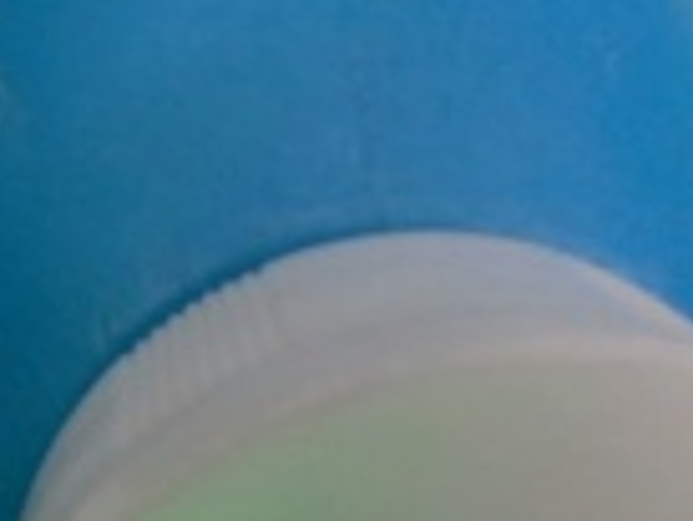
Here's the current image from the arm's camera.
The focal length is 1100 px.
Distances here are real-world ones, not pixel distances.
how far apart point 280,427 and point 644,437
Approximately 2.0 cm
Can you tell me which is farther away, point 644,437 or point 32,12?
Point 32,12
Roughly how far is point 366,371 from point 123,118 in the actual scene?
Approximately 3.4 cm
Given point 83,12 and point 366,371, return the one farther from the camera.
Point 83,12
I'd like to know which is nearer the camera: point 280,427 or point 123,118.
Point 280,427
Tell me the distance between point 63,12 and point 83,12.
Approximately 0.2 cm
Need depth of point 63,12 from the camera.
Approximately 9.2 cm
